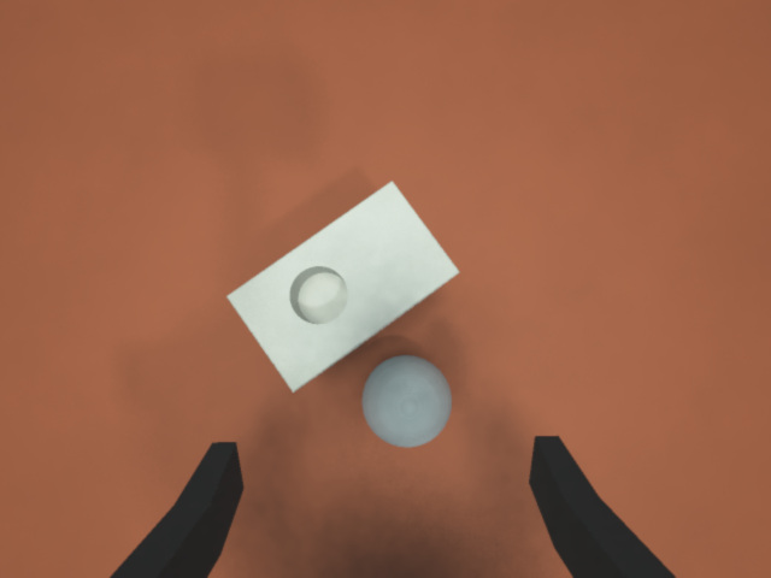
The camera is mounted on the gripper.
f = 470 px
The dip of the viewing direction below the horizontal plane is 84 deg.
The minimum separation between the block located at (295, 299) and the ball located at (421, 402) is 12mm.
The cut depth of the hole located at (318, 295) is 17mm.
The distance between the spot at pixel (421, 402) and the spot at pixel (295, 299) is 66mm.
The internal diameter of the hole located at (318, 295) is 20mm.
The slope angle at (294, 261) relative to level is 0 deg.
